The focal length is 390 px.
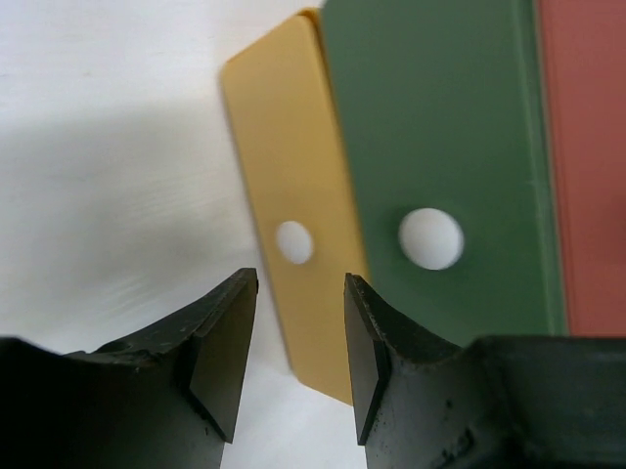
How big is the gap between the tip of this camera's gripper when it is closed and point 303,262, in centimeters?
4.2

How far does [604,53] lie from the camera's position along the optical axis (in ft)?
0.289

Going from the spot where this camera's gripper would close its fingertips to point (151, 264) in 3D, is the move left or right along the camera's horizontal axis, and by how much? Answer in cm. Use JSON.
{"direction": "left", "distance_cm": 6.9}

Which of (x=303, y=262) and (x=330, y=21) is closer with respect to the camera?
(x=330, y=21)

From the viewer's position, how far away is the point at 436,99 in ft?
0.387

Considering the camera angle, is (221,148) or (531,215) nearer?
(531,215)

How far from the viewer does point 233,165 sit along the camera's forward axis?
0.682 ft

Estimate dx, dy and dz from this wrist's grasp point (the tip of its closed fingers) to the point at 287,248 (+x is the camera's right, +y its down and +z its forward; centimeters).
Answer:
(-0.7, -1.1, 4.4)

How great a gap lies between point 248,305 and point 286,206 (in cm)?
6.5

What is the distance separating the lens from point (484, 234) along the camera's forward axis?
0.402ft

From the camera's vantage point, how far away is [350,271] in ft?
0.567

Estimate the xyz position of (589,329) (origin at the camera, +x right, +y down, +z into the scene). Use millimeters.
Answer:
(80, 26, 110)

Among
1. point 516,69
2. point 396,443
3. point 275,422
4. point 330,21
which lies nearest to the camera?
point 396,443

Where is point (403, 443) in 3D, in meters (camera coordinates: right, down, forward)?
(0.015, 0.034, 0.062)

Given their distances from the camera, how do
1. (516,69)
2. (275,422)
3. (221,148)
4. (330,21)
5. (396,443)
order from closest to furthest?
(396,443), (516,69), (330,21), (221,148), (275,422)

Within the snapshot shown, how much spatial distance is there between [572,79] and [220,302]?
10.7 cm

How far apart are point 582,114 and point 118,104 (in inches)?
6.77

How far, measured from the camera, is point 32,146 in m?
0.147

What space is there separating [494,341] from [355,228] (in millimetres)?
129

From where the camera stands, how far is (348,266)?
17.3 cm

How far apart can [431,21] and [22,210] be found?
0.518 ft

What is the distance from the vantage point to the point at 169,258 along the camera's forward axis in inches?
7.21

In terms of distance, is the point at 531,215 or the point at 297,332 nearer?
the point at 531,215

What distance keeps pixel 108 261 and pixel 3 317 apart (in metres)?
0.040

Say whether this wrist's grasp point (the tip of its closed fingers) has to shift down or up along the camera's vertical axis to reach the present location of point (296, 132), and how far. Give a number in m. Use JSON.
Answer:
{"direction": "up", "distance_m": 0.063}

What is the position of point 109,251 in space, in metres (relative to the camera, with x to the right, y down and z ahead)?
(-0.088, 0.006, 0.165)

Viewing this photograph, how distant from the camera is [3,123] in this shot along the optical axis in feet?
0.462
